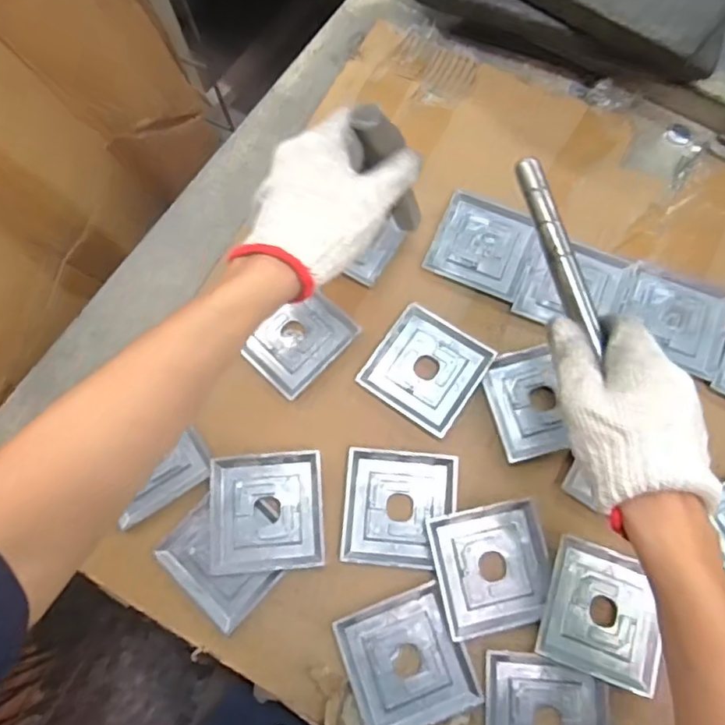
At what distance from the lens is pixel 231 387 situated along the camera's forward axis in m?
0.494

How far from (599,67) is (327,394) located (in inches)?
17.12

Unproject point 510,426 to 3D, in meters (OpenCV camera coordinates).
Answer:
(0.125, 0.053, 0.480)

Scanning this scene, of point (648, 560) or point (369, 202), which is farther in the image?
point (369, 202)

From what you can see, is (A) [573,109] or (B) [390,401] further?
(A) [573,109]

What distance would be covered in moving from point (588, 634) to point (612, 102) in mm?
496

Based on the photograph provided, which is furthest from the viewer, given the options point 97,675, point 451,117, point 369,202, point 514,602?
point 97,675

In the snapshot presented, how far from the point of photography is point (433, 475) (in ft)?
1.556

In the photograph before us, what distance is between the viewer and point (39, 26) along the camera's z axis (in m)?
0.533

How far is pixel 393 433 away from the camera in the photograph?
48.6 cm

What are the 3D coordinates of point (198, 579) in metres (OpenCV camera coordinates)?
(-0.131, 0.173, 0.460)

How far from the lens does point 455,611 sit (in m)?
0.439

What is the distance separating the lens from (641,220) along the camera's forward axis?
541 mm

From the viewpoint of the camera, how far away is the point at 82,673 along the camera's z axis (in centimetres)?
94.3

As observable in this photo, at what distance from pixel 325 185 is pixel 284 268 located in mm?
64

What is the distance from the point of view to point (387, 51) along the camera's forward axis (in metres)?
0.588

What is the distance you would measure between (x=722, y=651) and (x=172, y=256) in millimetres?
508

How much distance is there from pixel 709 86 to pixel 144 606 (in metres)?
0.704

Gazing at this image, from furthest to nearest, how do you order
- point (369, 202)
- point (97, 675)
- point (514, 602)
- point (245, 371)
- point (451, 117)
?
point (97, 675)
point (451, 117)
point (245, 371)
point (514, 602)
point (369, 202)

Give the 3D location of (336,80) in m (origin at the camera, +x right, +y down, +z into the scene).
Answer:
(-0.028, -0.299, 0.588)

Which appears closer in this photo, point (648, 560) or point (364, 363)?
point (648, 560)

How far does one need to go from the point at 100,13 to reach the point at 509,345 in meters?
0.504

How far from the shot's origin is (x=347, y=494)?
0.472m
